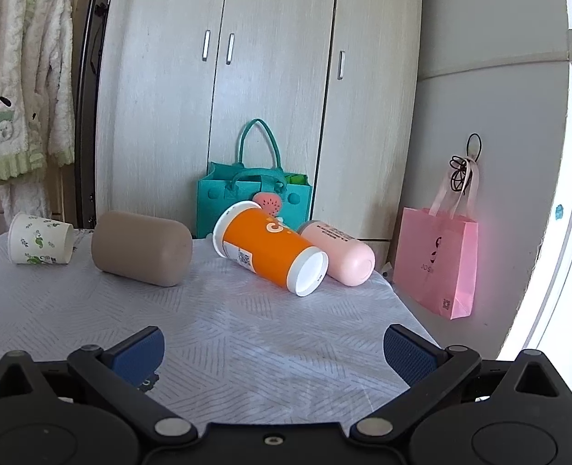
Query: If I drew a straight line from the pink cup near x=337, y=252 to the pink bag near x=438, y=267, how long would it be (mm)?
Result: 568 mm.
Query: Report the depth value at point x=43, y=259. (in mm)
Result: 341 mm.
Query: How far is it from point x=115, y=404 over to point x=444, y=53 (mm)?
Result: 1242 mm.
Query: Looking at this photo, what's the depth of the pink cup near x=337, y=252 (mm)?
Result: 417 mm.
Query: Work out how much farther the pink bag near x=438, y=267 lies from the camera than the taupe cup near x=143, y=248 does. (in mm)
Result: 521 mm.
Query: How far off is point x=301, y=262 from whoever took this picture (mm)?
Result: 368 mm.
Query: Hey, which is nearer the camera, point x=115, y=404 or point x=444, y=53?
Result: Point x=115, y=404.
